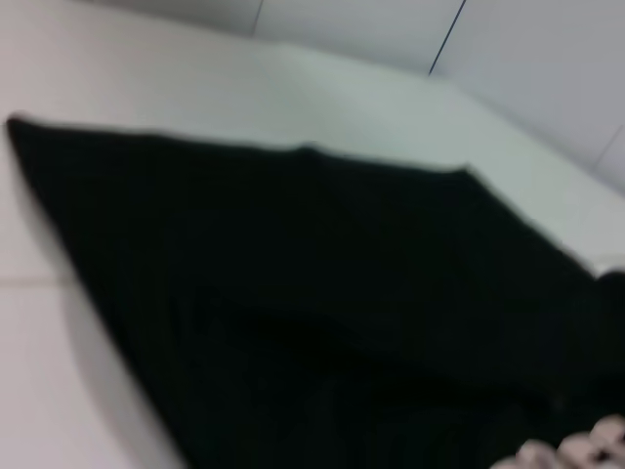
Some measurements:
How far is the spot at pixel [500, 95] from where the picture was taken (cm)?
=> 107.5cm.
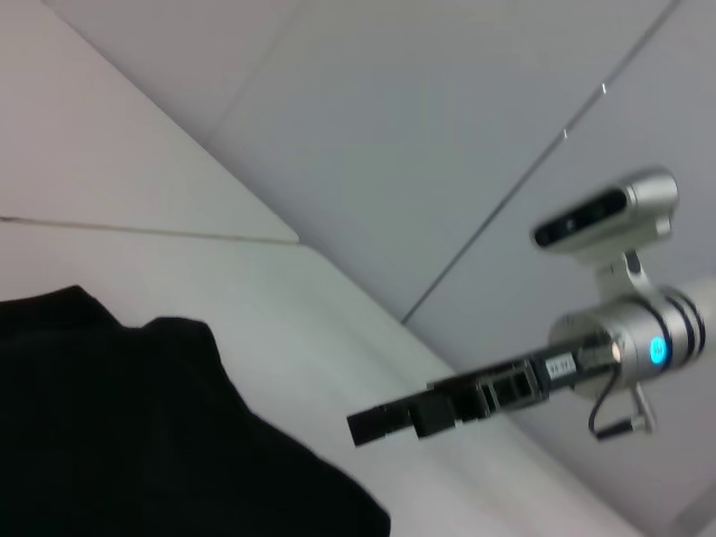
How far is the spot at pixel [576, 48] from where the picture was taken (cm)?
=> 78.7cm.
